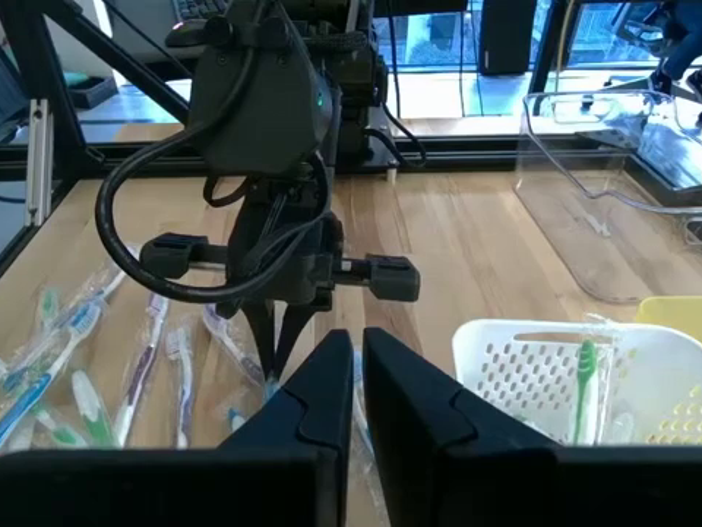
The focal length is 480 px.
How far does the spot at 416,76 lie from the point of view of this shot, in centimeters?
Approx. 336.4 cm
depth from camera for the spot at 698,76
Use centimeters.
Approx. 280.1 cm
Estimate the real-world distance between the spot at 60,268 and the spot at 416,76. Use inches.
Approx. 129.0 in
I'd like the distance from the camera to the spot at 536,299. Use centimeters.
Approx. 44.4 cm
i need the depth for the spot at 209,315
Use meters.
Approx. 0.411 m
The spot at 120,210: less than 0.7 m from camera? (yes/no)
Yes
